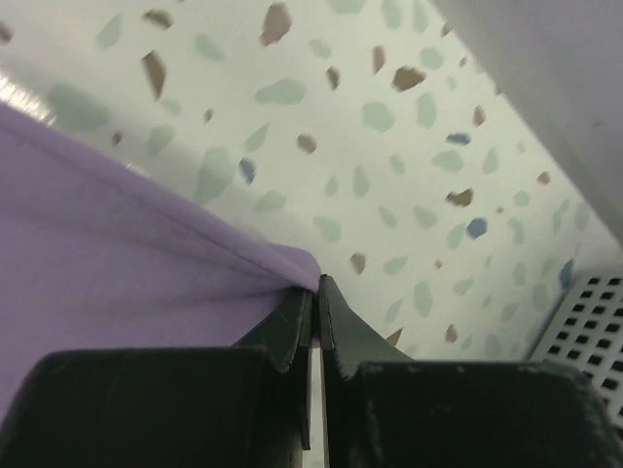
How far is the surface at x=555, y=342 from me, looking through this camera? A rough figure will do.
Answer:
Somewhere near 0.23 metres.
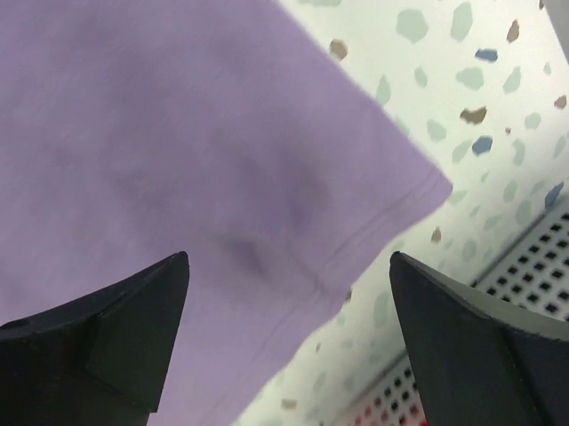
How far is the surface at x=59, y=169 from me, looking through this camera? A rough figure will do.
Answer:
Somewhere near 0.15 metres.
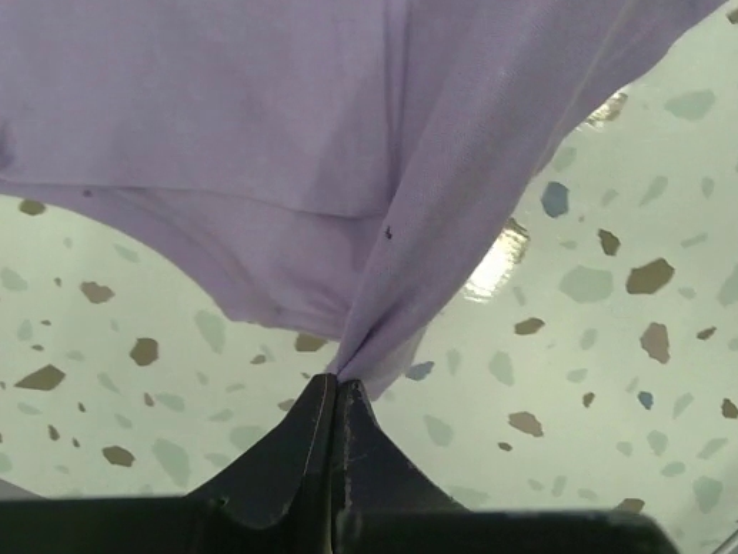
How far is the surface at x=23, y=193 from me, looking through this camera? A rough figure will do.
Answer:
Somewhere near 0.27 metres.
